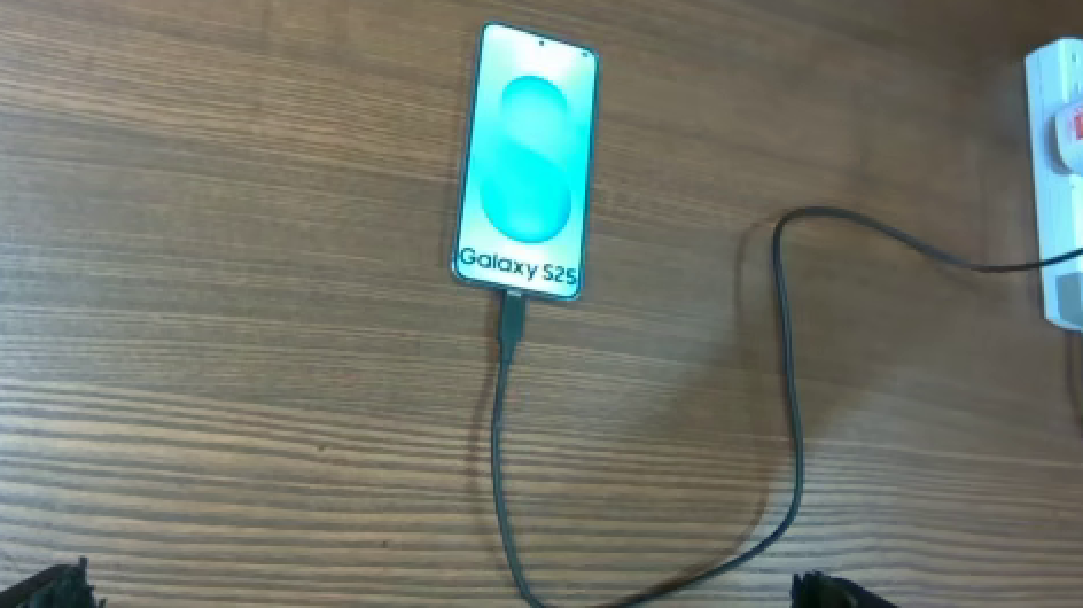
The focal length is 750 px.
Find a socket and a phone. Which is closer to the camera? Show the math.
Socket: at (1081, 200), depth ≈ 49.9 cm
Phone: at (531, 129), depth ≈ 39.5 cm
Depths: 39.5 < 49.9
Answer: phone
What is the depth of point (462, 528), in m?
0.359
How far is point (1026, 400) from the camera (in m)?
0.488
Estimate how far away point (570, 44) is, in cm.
41.1
